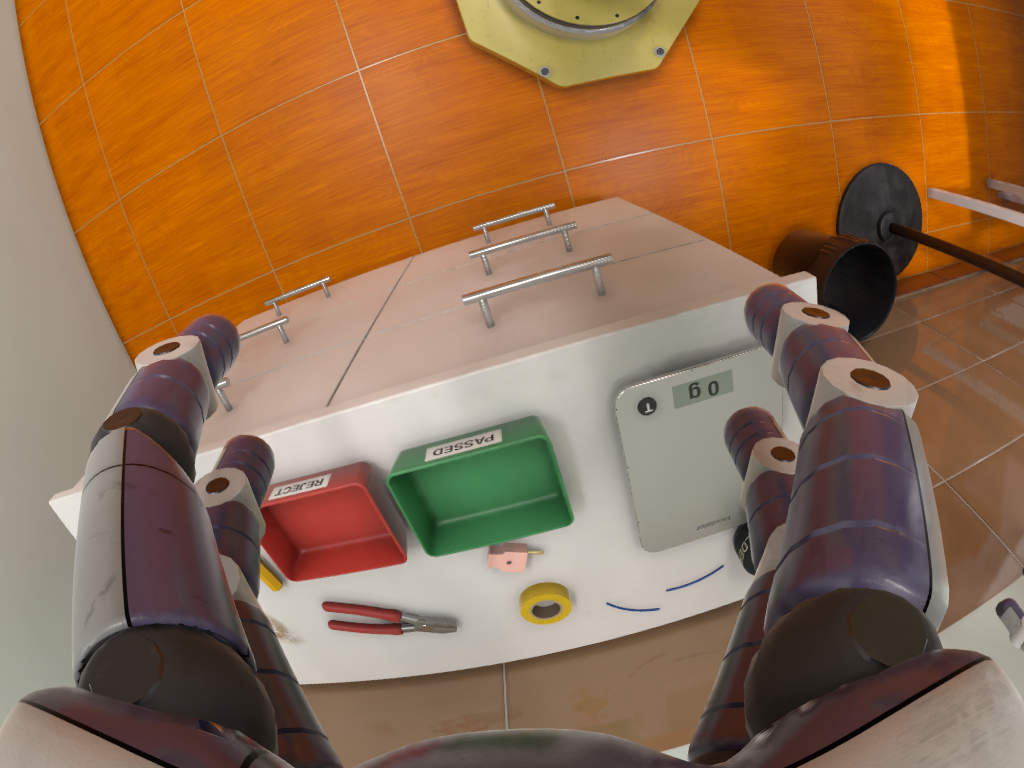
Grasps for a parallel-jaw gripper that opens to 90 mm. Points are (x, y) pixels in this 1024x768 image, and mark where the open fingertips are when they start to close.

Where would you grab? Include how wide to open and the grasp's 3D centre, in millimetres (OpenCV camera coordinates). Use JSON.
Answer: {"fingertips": [[510, 603], [578, 594]], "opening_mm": 83, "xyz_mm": [40, 262, 571]}

